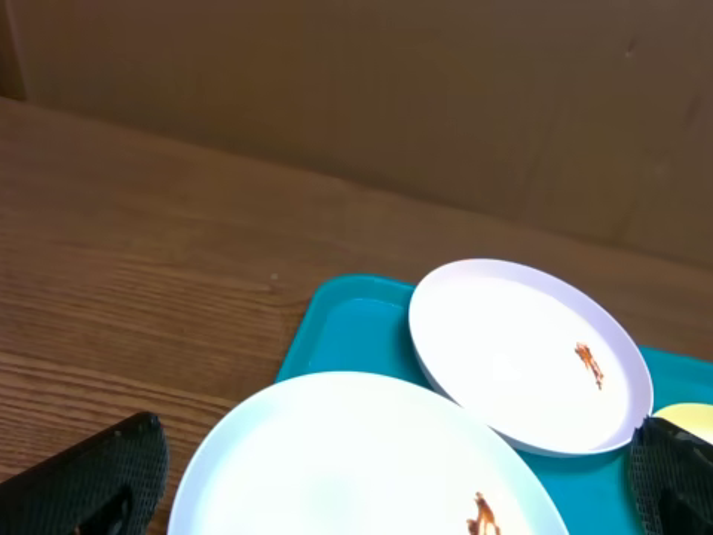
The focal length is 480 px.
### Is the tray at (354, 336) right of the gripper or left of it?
Going by the photo, left.

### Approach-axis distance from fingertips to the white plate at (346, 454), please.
I'd say 11.9cm.

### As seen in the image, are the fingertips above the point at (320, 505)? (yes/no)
Yes.

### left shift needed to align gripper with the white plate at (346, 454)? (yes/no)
yes

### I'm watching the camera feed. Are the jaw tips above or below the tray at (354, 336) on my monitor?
In the photo, the jaw tips are below the tray at (354, 336).

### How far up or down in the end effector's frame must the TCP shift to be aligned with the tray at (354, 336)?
It's 12.8cm down in the gripper's frame.

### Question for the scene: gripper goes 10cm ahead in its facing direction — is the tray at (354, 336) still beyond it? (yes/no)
yes

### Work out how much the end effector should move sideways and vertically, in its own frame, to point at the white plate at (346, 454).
Go 2.9cm to the left and 13.2cm down.

